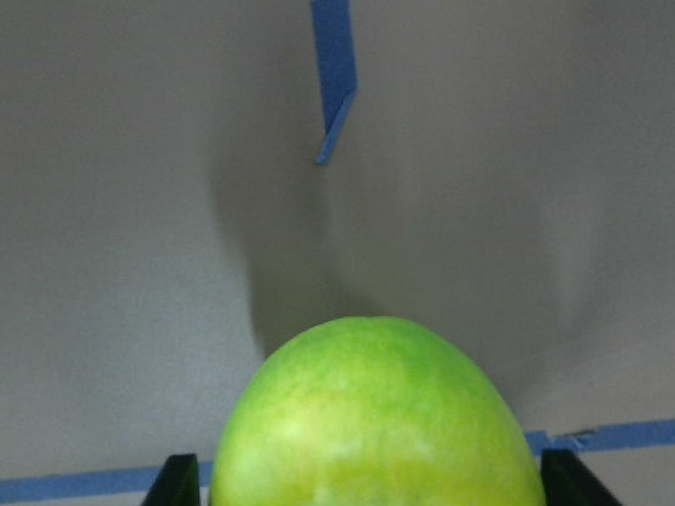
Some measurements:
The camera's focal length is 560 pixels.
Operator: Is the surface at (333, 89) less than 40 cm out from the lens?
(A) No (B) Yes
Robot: B
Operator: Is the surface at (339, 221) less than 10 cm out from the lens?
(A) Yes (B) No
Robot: B
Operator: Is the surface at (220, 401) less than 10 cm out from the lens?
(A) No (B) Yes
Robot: A
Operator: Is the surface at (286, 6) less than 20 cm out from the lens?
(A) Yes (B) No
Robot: A
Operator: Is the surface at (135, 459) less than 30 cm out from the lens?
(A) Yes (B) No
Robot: A
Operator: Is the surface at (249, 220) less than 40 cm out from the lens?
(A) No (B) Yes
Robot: B
